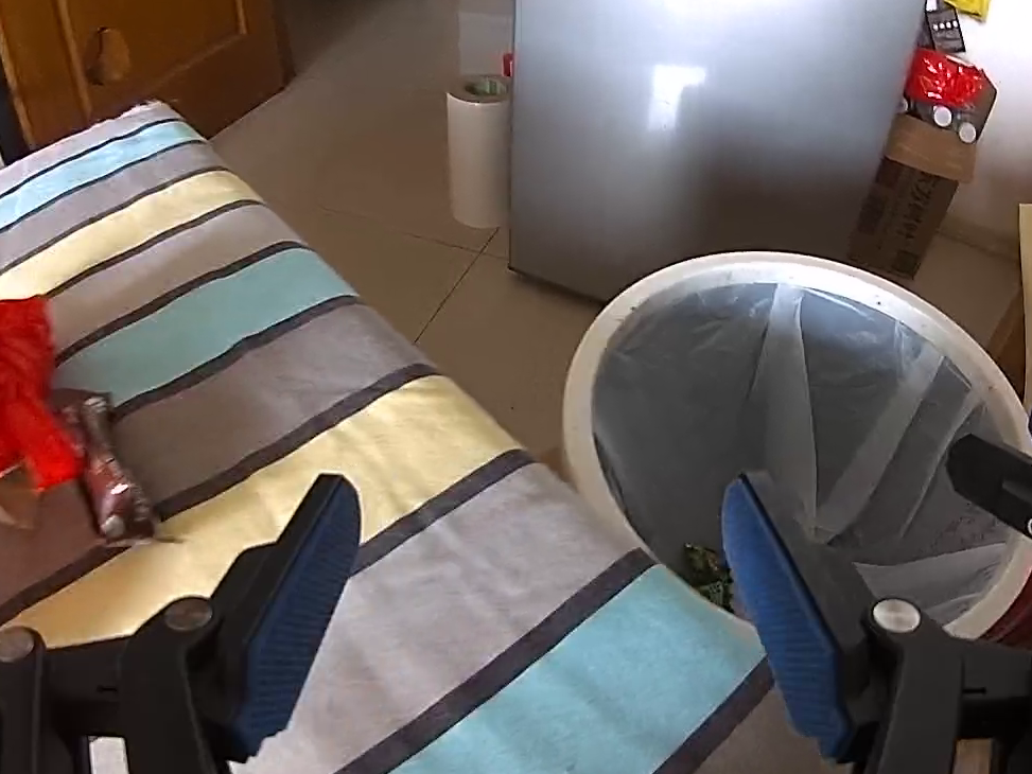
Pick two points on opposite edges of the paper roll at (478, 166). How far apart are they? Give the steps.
Real size ~ 26.9 cm
Endpoints: (478, 75), (478, 227)
Size in pixels = 227 - 75 = 152 px
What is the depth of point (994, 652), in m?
0.065
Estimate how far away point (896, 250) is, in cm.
108.4
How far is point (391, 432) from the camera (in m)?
0.210
